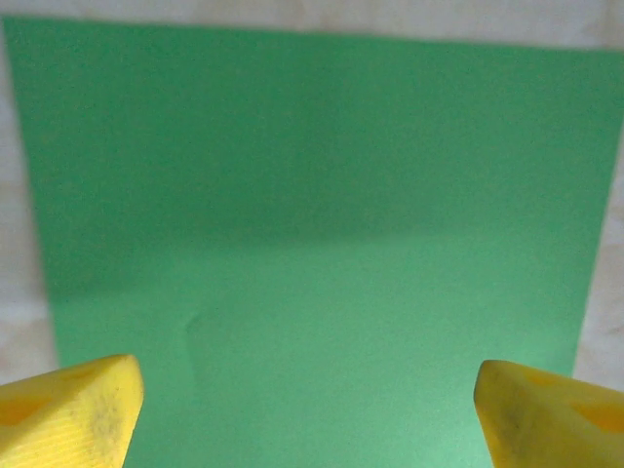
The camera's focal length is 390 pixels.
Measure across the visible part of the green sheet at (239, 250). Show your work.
Real size ≈ 19.6 cm
Edge pixels: (40, 240), (591, 270)
Size in the image = sqrt((591 - 40)^2 + (270 - 240)^2) = 552 px
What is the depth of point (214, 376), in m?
0.132
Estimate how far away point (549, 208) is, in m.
0.140
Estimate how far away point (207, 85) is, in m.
0.108
